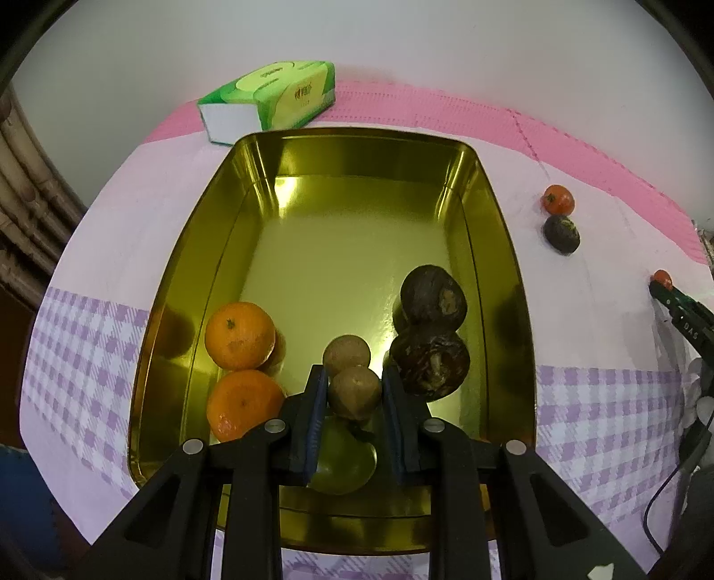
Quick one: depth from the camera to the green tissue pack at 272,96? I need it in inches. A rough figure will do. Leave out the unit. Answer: 8
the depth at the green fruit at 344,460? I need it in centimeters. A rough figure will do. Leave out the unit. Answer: 10
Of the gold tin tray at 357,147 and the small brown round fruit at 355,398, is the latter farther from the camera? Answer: No
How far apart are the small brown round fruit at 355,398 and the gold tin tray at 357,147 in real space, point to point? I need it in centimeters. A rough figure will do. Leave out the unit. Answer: 17
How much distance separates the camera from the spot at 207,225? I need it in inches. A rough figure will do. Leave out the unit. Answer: 6
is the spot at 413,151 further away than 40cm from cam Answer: No
